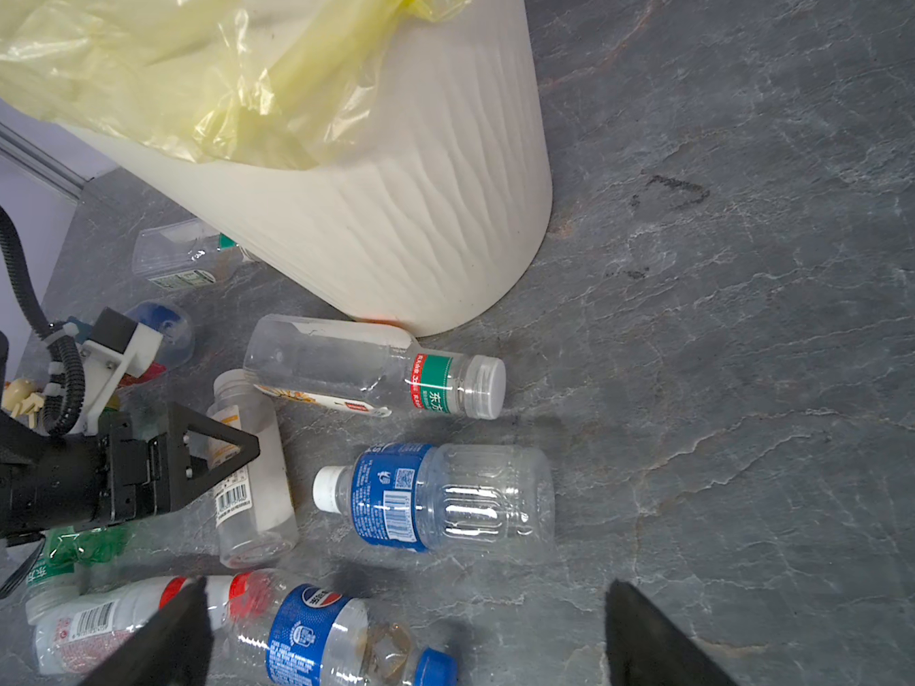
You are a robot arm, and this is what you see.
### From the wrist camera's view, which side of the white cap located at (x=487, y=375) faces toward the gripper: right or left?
left

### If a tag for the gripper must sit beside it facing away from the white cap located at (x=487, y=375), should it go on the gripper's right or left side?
left

